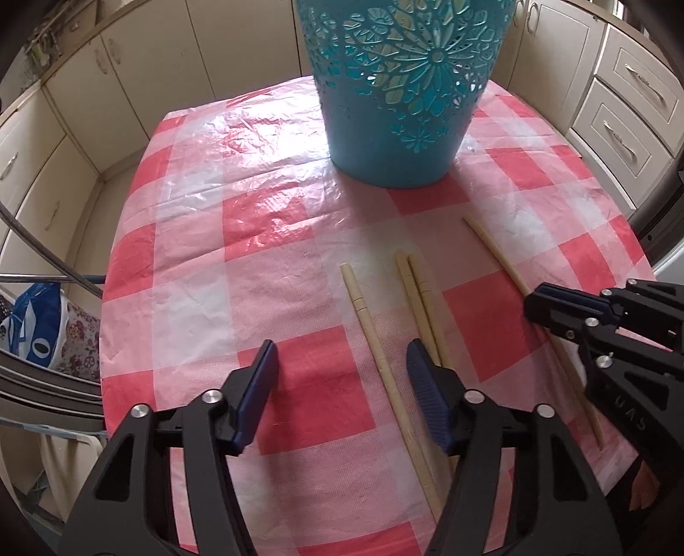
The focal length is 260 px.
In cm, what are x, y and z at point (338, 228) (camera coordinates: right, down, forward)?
(-0.1, -3.0, 15.9)

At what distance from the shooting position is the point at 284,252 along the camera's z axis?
5.98 inches

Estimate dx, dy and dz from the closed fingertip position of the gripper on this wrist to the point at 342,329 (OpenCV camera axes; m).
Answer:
(0.001, -0.009, 0.001)

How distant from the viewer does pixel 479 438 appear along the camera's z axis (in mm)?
55

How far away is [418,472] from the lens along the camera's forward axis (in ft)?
0.311

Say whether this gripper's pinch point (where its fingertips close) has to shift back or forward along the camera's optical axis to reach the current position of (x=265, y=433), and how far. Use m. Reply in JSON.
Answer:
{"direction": "back", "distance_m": 0.024}

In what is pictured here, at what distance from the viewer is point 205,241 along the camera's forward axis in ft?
0.514

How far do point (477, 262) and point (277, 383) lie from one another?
0.133 metres

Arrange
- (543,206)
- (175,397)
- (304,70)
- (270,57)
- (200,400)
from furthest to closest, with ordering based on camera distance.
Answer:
1. (304,70)
2. (270,57)
3. (543,206)
4. (175,397)
5. (200,400)

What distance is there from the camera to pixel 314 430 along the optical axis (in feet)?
0.354

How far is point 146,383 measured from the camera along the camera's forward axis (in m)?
0.114

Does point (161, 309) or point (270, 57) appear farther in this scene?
point (270, 57)

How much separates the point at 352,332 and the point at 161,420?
9.6cm

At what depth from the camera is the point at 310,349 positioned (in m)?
0.126

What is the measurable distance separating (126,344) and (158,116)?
3.862 ft

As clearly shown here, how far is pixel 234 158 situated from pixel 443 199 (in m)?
0.170

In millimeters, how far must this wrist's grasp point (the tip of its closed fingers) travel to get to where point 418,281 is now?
56

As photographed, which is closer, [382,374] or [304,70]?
[382,374]

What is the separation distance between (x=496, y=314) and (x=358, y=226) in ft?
0.323

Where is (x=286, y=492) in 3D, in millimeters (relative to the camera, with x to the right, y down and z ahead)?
(-25, 101, 92)

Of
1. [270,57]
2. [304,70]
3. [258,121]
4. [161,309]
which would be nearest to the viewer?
[161,309]

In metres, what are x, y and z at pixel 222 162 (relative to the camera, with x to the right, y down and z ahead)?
(-0.100, -0.099, 0.193)

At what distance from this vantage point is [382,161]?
0.504ft

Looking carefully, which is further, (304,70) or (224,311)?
(304,70)

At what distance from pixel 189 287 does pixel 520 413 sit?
0.581 ft

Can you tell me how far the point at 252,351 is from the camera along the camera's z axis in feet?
0.412

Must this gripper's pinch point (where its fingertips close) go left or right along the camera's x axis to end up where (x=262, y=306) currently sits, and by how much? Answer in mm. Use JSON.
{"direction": "left", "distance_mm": 42}
